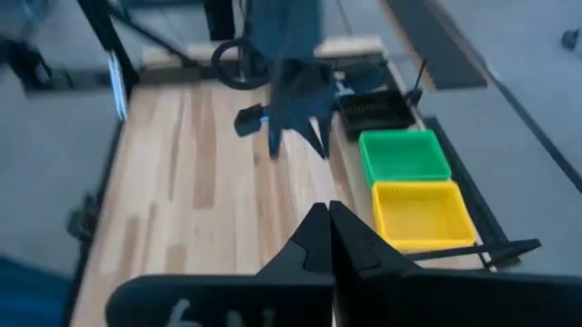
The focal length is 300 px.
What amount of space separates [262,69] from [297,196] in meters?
0.406

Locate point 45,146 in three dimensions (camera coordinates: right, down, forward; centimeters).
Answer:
(-156.8, -11.8, 183.5)

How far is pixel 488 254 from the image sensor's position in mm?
529

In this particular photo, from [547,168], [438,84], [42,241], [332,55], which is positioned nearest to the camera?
[332,55]

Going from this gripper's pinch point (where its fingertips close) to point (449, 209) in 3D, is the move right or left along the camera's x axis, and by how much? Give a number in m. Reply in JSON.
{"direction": "right", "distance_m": 0.270}

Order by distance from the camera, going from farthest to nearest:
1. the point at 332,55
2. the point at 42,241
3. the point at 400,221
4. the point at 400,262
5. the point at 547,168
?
the point at 547,168 > the point at 42,241 > the point at 332,55 > the point at 400,221 > the point at 400,262

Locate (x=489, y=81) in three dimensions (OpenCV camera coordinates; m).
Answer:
(1.530, -0.659, 2.291)

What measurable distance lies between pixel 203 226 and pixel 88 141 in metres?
1.717

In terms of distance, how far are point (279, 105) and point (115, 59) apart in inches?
25.75

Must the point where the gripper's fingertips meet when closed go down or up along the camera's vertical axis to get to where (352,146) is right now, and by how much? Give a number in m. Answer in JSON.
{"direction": "up", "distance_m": 0.061}

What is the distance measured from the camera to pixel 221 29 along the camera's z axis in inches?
42.83

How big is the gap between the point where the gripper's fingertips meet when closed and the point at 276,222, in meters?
0.511

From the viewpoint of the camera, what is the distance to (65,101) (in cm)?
207.3

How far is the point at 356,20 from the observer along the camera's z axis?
2.785m

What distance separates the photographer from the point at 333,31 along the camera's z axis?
264.5cm

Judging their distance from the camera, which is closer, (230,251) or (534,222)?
(230,251)

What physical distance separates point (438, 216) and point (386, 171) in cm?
13.5

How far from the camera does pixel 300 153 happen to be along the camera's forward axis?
2.339 ft

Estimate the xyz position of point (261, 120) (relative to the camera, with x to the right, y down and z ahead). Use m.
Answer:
(-0.041, -0.056, 0.365)

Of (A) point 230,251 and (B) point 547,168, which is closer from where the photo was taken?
(A) point 230,251

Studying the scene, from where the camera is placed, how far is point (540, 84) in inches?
89.86

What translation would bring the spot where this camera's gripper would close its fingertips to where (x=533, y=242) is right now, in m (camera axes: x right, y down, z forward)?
(0.325, 0.089, 0.301)

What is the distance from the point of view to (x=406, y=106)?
673mm

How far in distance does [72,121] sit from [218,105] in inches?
68.36

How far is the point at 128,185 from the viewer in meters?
0.651

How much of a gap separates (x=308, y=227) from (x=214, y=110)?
2.504ft

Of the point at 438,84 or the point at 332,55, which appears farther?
the point at 438,84
